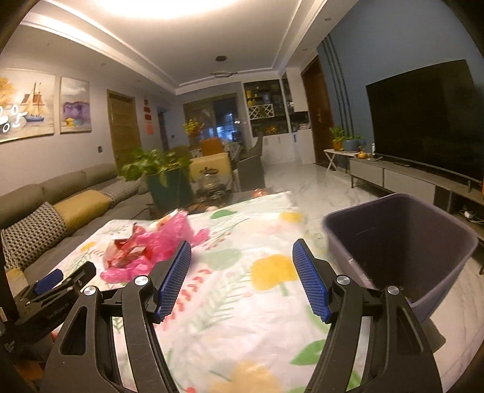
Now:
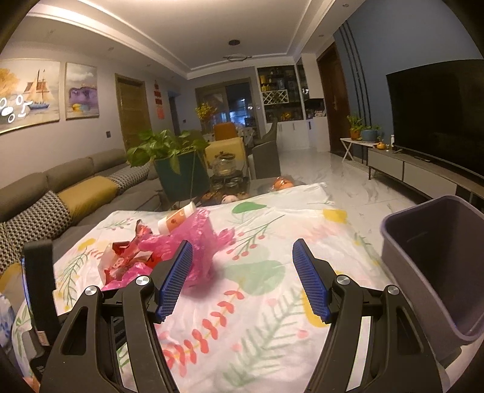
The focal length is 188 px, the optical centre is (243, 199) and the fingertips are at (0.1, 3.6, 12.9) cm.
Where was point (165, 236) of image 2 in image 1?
[155, 233]
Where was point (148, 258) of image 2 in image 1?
[142, 251]
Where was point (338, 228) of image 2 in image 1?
[291, 226]
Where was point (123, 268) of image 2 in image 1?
[123, 260]
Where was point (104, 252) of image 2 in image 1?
[106, 248]
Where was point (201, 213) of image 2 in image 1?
[181, 213]
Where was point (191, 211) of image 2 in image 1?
[175, 214]
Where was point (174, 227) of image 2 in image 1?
[162, 227]
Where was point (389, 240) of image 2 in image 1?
[329, 233]
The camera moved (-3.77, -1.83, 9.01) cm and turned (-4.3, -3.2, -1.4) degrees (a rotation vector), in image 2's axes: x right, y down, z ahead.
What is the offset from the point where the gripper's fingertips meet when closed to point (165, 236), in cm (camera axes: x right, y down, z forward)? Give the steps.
Same point in image 1: (155, 233)
Lens distortion: small
Without the rotation = (155, 233) rotated by (4.3, 3.2, 1.4) degrees = (168, 216)
Parallax in y = 216 - 236 = -20 px
Pixels from centre = 216 - 199 = 17 px
Depth = (focal length * move down - pixels from centre * move ahead) / parallax = (188 * (-1.83) - 17 * 9.01) / (-20) = (-344.04 - 153.17) / (-20) = -497.21 / (-20) = 24.9 cm
Right of the camera ≈ -11.1 cm
Down from the camera ≈ 5.3 cm
Offset = (right, down, depth) - fingertips = (-11.1, 5.3, 24.9) - (0.1, 3.6, 12.9) = (-11.2, 1.7, 12.0) cm
Between the fingers? no
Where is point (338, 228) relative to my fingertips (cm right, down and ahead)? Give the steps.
Same point in image 1: (291, 226)
Lens distortion: too large to triangulate
Depth ≈ 27.2 cm
Right of the camera ≈ 15.3 cm
Down from the camera ≈ 4.6 cm
Offset = (right, down, depth) - fingertips = (15.3, 4.6, 27.2) - (0.1, 3.6, 12.9) = (15.2, 1.0, 14.3) cm
Between the fingers? no
